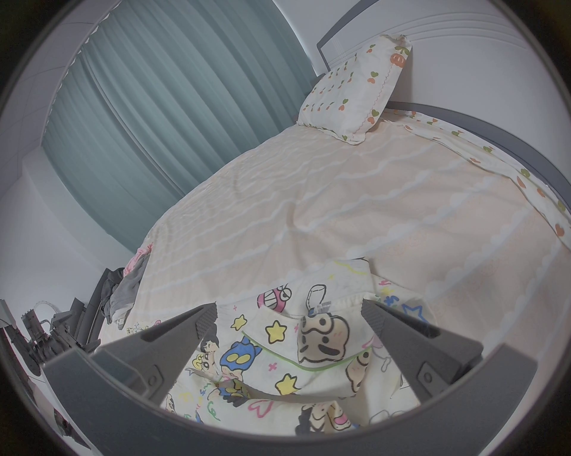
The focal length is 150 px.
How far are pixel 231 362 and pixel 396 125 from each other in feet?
1.988

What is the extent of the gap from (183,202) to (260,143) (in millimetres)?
850

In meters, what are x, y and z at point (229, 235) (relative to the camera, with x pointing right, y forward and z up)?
(-0.129, 0.348, -0.017)

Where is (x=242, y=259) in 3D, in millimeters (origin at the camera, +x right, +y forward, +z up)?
(-76, 267, -55)

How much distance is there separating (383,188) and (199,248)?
43.8 centimetres

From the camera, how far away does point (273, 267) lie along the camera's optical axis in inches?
8.57

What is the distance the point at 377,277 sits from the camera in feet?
0.430

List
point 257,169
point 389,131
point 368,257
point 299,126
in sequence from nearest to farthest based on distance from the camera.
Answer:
point 368,257 < point 389,131 < point 257,169 < point 299,126

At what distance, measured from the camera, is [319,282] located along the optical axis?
15.2 cm

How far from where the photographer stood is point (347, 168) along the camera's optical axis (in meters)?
0.296

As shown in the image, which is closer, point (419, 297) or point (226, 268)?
point (419, 297)

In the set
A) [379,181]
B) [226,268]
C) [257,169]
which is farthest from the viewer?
[257,169]

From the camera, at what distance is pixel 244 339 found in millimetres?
138

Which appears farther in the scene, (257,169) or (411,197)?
(257,169)

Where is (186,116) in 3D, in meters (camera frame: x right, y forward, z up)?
(-0.859, 1.017, 0.974)

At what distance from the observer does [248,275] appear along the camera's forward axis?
0.233 metres

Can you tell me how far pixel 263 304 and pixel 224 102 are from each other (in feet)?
4.937

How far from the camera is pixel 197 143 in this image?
1.193 m

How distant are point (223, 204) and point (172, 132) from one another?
126.3 centimetres

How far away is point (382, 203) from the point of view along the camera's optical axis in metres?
0.198

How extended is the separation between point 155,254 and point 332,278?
31.10 inches

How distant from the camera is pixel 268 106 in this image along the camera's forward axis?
1112 mm

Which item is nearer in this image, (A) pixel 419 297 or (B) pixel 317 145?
(A) pixel 419 297
